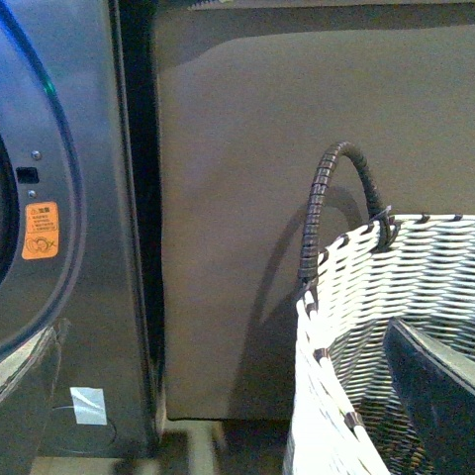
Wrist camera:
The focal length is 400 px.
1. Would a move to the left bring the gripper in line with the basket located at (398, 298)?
No.
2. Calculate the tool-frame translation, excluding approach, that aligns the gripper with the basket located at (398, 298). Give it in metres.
Right by 0.22 metres / down by 0.18 metres.
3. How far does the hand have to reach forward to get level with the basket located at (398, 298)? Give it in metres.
About 0.25 metres.
